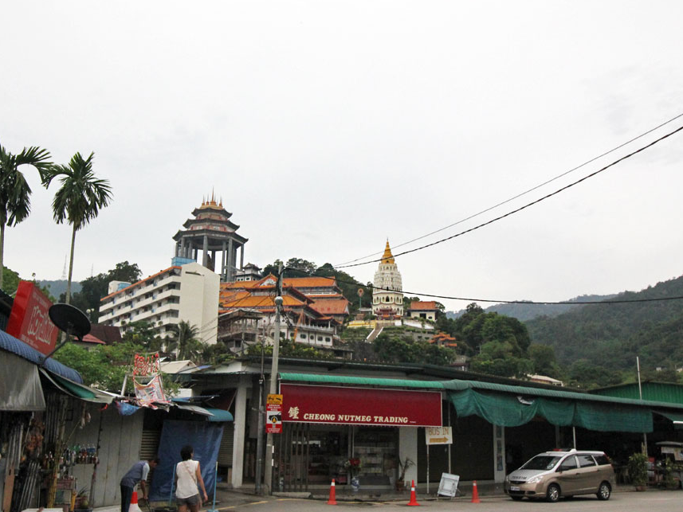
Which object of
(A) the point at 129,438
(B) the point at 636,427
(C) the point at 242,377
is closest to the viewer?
(A) the point at 129,438

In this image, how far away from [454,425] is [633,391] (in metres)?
22.2

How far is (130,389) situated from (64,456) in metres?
4.37

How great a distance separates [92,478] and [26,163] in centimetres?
1060

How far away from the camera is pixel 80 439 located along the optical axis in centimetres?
1423

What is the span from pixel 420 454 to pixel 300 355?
5385 centimetres

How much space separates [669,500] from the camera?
76.8ft

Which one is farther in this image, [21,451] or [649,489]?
[649,489]

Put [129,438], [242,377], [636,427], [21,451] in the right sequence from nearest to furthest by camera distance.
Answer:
[21,451], [129,438], [242,377], [636,427]

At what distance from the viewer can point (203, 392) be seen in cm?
2848

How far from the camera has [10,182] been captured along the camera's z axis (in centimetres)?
2000

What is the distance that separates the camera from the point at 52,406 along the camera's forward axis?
12645 millimetres

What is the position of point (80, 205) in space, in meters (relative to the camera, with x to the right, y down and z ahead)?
(-10.04, -1.93, 25.33)

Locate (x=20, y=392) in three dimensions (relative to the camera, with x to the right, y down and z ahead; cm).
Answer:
(-402, 171, 814)

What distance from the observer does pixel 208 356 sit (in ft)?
245

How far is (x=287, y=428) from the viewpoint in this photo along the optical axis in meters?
23.4

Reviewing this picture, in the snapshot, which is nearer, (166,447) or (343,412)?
(166,447)

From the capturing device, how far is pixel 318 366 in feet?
86.5

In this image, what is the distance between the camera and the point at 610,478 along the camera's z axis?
77.5 ft

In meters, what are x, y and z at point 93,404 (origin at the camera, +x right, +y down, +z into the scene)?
(-5.36, 3.23, 14.17)

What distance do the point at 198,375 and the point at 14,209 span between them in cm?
1035

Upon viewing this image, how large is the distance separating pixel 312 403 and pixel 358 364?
180 inches

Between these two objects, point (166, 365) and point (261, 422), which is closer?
point (261, 422)
